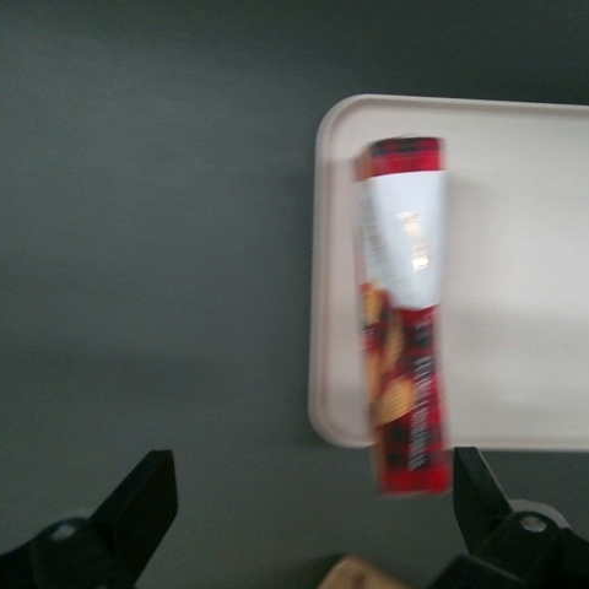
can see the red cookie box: Yes.
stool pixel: No stool visible.
